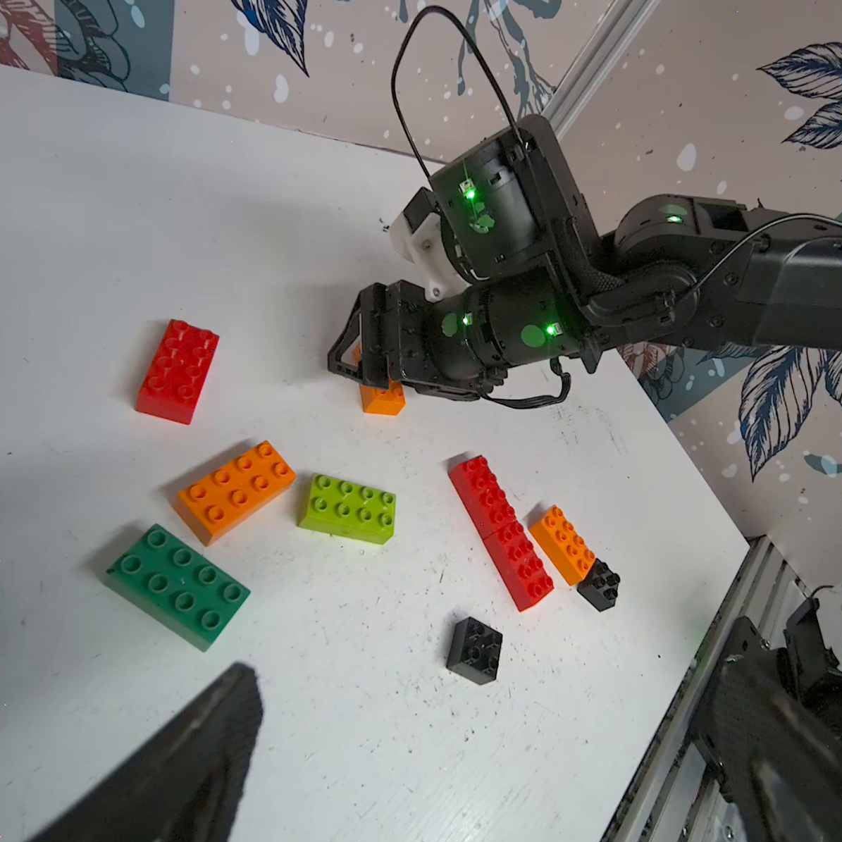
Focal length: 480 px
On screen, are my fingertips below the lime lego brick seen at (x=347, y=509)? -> yes
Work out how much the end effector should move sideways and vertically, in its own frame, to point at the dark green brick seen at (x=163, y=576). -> left by 17.1cm; down by 9.7cm
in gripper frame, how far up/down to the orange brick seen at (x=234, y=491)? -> down by 8.5cm
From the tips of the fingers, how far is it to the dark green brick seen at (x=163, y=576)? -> 23.3cm
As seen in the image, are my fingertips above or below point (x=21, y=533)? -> below
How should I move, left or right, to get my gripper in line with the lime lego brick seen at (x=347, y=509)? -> left
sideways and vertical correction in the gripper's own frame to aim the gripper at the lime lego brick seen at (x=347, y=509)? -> left by 9.8cm; down by 11.8cm
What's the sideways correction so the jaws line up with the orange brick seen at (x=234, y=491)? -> left by 15.7cm
